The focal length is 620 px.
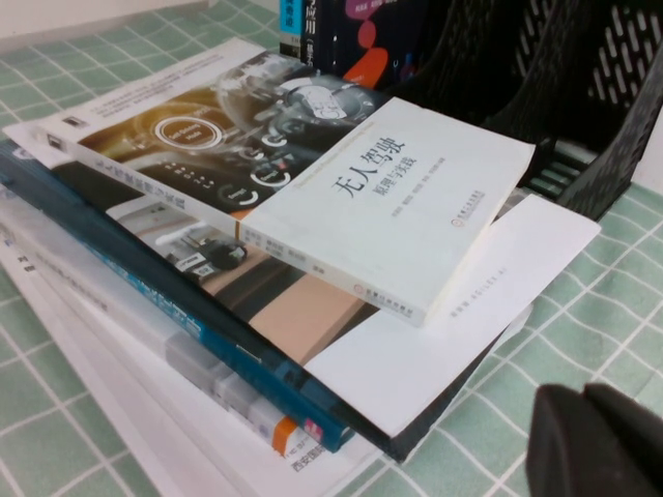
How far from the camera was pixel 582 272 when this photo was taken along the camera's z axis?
0.470 m

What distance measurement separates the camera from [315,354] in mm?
286

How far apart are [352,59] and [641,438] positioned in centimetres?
48.9

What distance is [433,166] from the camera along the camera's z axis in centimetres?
39.2

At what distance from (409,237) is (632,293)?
0.219m

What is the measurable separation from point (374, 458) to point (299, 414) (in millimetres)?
68

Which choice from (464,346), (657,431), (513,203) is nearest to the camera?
(657,431)

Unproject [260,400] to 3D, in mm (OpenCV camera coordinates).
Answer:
(-32, 75, 323)

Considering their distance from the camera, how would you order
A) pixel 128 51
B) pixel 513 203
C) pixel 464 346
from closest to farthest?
1. pixel 464 346
2. pixel 513 203
3. pixel 128 51

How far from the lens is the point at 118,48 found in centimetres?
80.0

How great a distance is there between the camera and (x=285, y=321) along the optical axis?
0.300 metres

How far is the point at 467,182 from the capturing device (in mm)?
381

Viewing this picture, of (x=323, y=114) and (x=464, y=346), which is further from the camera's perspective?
(x=323, y=114)

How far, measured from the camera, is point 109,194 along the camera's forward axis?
360 millimetres

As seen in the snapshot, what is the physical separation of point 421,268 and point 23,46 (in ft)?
2.195

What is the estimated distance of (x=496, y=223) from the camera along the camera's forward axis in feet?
1.247

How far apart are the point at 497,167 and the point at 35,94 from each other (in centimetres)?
51.9

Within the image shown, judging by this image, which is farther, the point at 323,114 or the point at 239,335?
the point at 323,114

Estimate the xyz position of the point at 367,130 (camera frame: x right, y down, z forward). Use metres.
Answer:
(0.030, -0.084, 0.419)

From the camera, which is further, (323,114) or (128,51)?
(128,51)

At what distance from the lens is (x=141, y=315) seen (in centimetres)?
36.6

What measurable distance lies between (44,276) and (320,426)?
234 millimetres

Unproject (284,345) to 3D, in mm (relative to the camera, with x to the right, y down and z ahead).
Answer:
(-18, 42, 289)
